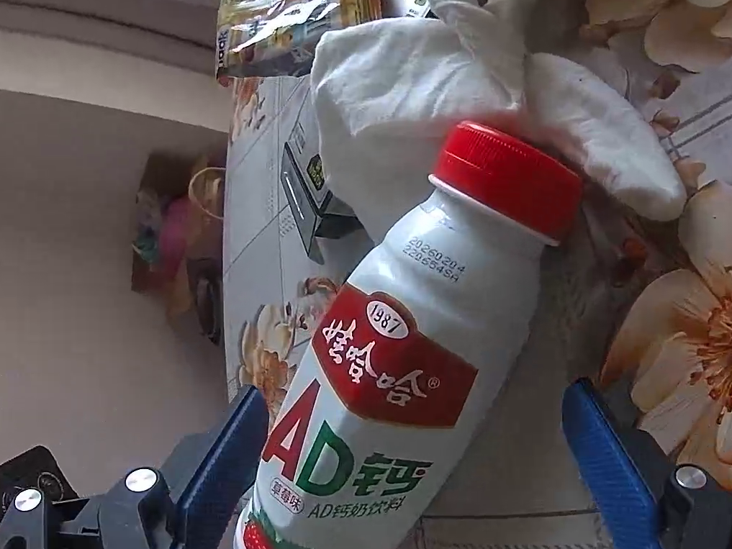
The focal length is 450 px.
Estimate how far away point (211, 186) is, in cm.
108.4
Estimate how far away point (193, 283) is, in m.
1.173
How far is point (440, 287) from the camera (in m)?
0.102
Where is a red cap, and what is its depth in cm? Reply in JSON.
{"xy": [509, 175], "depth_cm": 10.0}
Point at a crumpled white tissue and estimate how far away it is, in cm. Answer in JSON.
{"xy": [417, 81], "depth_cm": 12.9}
